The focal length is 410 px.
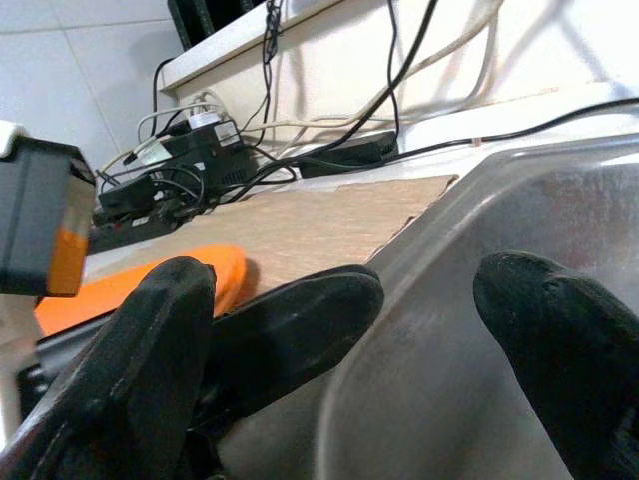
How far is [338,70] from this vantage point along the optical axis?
1.735 ft

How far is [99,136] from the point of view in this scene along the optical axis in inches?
28.13

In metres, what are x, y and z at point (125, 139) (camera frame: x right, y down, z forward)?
(-0.361, -0.179, 0.743)

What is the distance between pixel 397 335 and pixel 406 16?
0.37m

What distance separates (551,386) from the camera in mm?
75

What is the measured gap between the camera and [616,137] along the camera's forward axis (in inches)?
12.34

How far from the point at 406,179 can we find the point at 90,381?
366 mm

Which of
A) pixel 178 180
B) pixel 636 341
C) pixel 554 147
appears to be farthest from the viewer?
pixel 178 180

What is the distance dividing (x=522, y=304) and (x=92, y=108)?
805 millimetres

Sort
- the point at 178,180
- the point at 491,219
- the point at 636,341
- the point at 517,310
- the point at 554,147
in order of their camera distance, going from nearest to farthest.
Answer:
the point at 636,341
the point at 517,310
the point at 491,219
the point at 554,147
the point at 178,180

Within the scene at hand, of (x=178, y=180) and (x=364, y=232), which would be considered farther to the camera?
(x=178, y=180)

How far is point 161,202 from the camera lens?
565mm

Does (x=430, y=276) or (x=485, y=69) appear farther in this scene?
(x=485, y=69)

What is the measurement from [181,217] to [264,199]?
4.91 inches

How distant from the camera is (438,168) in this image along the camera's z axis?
406mm

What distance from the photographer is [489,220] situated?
292mm

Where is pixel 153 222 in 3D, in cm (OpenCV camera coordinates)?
(-22.0, -1.8, 52.9)

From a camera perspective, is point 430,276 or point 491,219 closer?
point 430,276

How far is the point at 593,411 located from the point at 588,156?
30.5cm

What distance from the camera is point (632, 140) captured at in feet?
0.99

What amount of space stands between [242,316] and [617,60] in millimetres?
408

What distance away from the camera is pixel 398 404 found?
0.666 feet

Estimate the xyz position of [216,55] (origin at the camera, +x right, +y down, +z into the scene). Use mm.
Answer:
(-170, -296, 657)
